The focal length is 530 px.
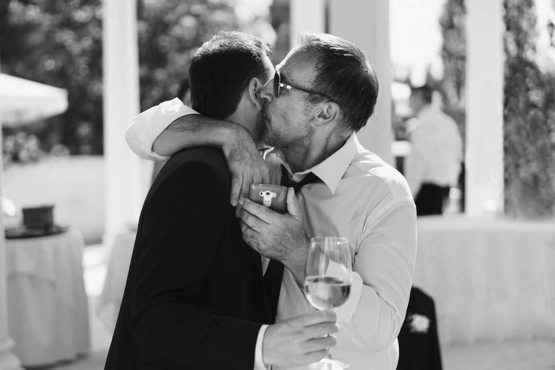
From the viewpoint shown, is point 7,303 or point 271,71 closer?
point 271,71

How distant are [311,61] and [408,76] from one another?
66.7ft

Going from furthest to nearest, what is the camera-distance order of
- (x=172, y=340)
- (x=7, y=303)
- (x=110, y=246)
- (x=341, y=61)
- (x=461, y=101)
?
1. (x=461, y=101)
2. (x=110, y=246)
3. (x=7, y=303)
4. (x=341, y=61)
5. (x=172, y=340)

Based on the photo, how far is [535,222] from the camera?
5.45m

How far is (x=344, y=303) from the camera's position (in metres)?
1.56

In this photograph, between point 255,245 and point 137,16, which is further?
point 137,16

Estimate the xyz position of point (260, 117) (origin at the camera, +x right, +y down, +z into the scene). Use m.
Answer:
(-0.07, -0.26, 2.04)

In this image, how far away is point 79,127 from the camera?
74.7ft

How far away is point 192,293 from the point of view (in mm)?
1474

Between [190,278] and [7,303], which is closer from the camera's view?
[190,278]

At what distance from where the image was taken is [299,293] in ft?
6.38

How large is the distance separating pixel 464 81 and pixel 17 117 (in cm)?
1210

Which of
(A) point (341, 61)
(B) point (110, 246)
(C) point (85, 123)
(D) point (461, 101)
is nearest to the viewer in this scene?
(A) point (341, 61)

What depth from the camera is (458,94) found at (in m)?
15.3

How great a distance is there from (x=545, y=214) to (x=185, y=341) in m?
5.03

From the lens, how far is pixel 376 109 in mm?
3936

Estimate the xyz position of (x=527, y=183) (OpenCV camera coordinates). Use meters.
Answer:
(2.52, -0.02, 5.35)

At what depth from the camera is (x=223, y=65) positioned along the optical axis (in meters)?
1.82

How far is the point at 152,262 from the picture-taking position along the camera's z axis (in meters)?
1.48

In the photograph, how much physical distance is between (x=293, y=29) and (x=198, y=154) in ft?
24.0

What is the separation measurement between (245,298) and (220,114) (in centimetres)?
69

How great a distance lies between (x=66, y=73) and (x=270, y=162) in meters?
22.2

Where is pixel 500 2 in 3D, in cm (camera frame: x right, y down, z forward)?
(269, -220, 639)
